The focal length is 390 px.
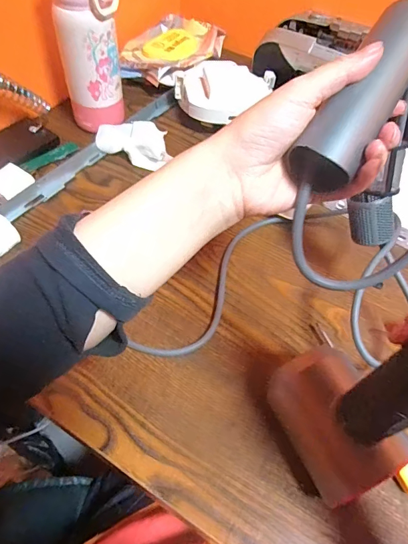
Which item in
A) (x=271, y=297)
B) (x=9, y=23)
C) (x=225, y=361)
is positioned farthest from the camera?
(x=9, y=23)

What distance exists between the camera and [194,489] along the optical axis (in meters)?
0.313

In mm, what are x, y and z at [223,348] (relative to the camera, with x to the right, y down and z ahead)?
(20, 76, 387)

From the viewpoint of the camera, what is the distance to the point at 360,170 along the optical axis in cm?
21.5

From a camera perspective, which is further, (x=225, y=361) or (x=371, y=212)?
(x=225, y=361)

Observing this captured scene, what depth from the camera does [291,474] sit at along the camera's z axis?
0.325 meters

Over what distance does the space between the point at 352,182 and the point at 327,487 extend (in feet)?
0.720

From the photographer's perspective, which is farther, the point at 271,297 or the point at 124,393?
the point at 271,297

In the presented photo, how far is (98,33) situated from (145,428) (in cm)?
43.6

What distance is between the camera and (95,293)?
0.218 m

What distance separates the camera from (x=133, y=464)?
321 mm

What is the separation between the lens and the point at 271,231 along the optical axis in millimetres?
479

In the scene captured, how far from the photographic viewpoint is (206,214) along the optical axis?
0.746 feet

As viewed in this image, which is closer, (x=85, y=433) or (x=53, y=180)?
(x=85, y=433)

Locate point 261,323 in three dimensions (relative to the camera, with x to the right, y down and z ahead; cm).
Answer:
(6.0, 5.3, 40.7)

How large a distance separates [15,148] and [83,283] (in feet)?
1.280

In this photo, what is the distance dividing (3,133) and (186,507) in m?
0.501

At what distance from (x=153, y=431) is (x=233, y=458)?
7.2cm

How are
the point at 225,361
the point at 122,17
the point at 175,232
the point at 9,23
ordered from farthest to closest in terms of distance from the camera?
the point at 122,17 > the point at 9,23 > the point at 225,361 > the point at 175,232

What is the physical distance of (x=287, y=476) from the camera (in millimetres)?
323

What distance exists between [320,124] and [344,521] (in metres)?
0.296

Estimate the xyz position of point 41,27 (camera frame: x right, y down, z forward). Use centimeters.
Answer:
(-21.4, -32.3, 51.7)

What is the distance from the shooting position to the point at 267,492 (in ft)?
1.032
